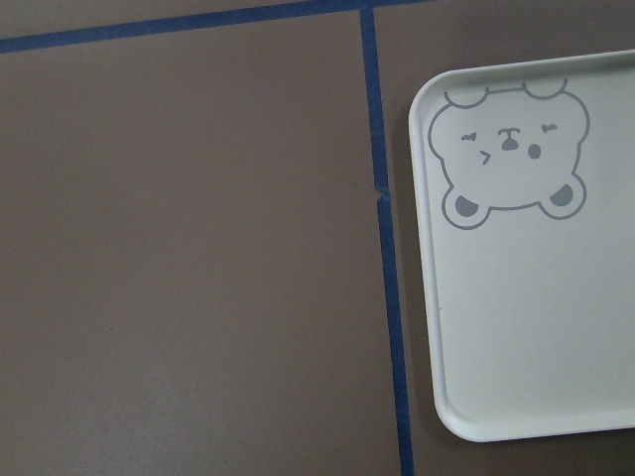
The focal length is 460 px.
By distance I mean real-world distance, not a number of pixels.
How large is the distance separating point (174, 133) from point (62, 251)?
12.4cm

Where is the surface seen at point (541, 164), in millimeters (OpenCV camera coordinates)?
(158, -54, 327)

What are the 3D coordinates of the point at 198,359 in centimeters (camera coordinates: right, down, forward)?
(-9.0, 9.0, 35.0)

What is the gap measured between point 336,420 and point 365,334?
0.070m

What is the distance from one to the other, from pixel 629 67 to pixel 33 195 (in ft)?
1.440

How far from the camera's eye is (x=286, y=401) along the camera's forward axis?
0.350m

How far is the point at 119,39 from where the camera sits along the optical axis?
332mm

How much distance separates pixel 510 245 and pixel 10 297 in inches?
14.81

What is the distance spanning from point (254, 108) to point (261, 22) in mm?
60

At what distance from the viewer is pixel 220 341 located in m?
0.348

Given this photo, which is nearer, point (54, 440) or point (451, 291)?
point (451, 291)

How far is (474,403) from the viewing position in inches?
13.42

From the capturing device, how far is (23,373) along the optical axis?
356 millimetres

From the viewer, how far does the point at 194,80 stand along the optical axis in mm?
333

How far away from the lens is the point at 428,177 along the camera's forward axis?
0.330m

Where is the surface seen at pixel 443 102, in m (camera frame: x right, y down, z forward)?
(0.088, -0.097, 0.325)

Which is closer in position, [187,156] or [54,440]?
[187,156]

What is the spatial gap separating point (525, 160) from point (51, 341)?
37.7 cm

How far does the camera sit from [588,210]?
0.328 meters

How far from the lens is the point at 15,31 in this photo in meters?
0.335
